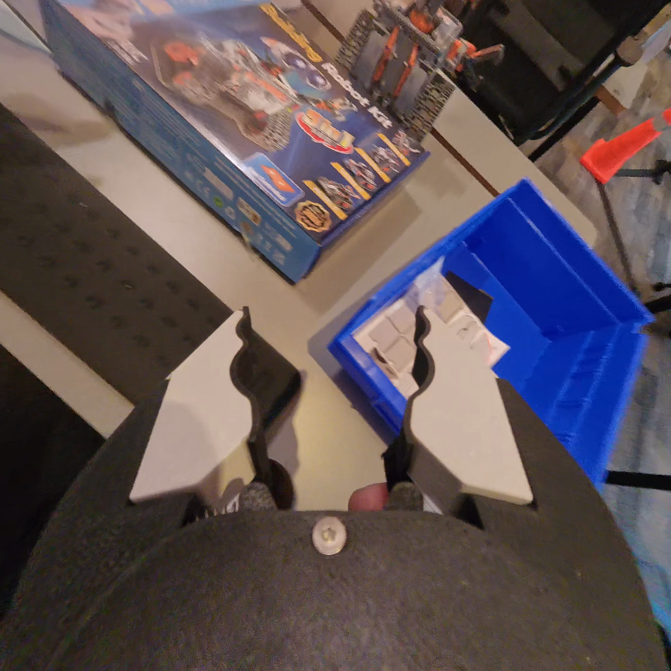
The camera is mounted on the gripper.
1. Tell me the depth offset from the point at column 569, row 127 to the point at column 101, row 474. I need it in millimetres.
-1418
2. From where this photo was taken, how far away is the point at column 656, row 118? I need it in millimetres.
2069
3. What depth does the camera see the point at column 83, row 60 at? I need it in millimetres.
257
